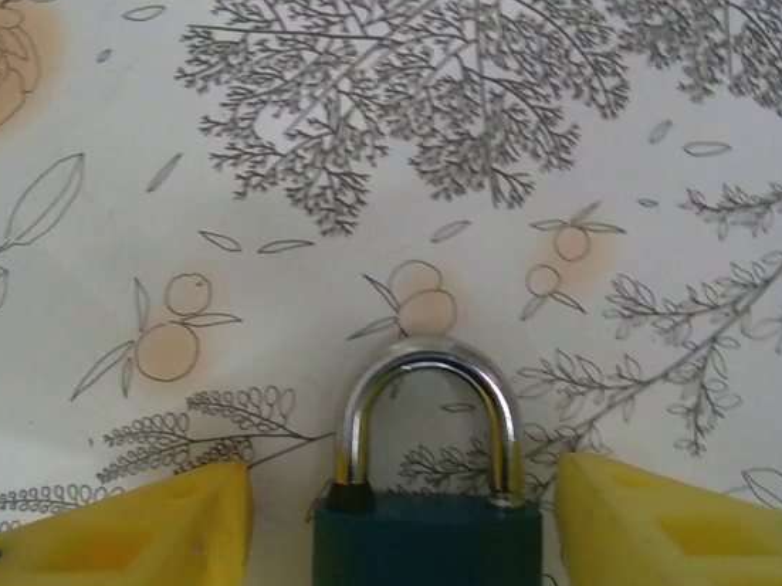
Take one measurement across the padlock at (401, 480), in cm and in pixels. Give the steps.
True size ≈ 3.2 cm
Edge pixels: (334, 480), (522, 480)
Size in pixels = 522 − 334 = 188 px
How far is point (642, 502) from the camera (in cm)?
7.2
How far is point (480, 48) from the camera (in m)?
0.108
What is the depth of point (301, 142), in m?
0.105
